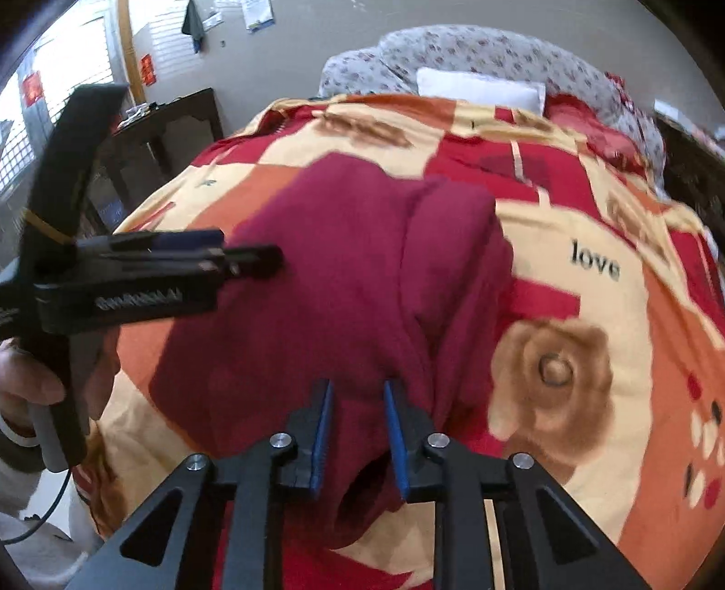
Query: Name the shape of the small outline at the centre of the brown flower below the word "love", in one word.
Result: circle
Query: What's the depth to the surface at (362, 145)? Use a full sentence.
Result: The z-distance from the camera to the surface at (362, 145) is 33.7 cm.
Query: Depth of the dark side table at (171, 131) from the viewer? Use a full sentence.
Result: The camera depth at the dark side table at (171, 131) is 149.7 cm.
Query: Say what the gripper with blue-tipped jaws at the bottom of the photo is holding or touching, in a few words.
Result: a dark red cloth
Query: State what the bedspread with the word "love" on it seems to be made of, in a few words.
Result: fabric
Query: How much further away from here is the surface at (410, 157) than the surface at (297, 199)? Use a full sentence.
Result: With the surface at (297, 199) set to zero depth, the surface at (410, 157) sits at 12.4 cm.
